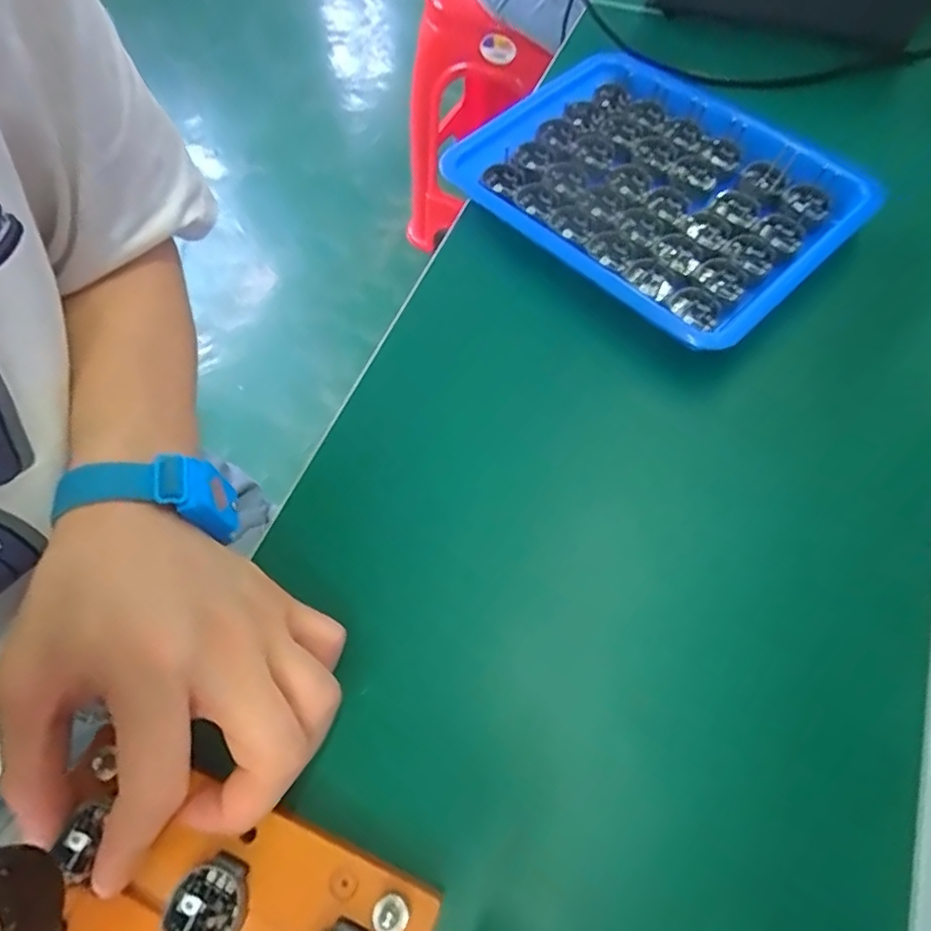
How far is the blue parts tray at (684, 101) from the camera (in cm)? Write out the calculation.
Endpoints: (439, 162), (882, 201)
Actual size ≈ 27.8 cm
Size in pixels = √((882 - 439)² + (201 - 162)²) = 445 px
Focal length ≈ 610 px
Depth = focal length × actual size / size in pixels = 610 × 27.8 / 445 = 38.1 cm
